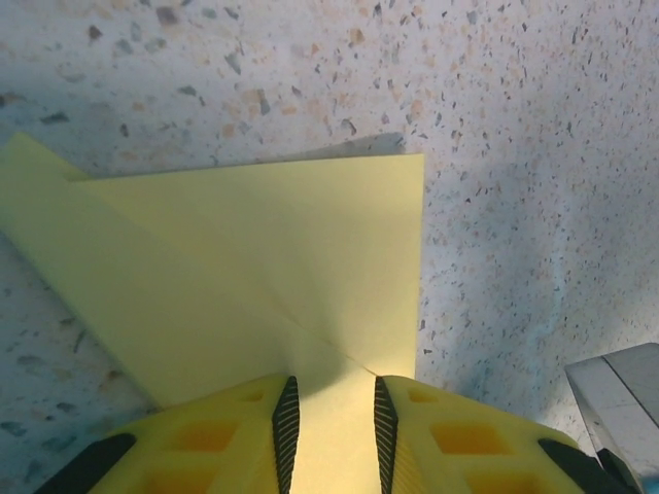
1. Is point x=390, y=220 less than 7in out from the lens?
yes
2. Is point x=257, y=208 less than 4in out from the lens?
yes
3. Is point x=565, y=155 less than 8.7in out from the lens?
yes
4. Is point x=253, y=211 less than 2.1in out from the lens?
no
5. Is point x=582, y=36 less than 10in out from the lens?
yes
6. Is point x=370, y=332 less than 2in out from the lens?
no
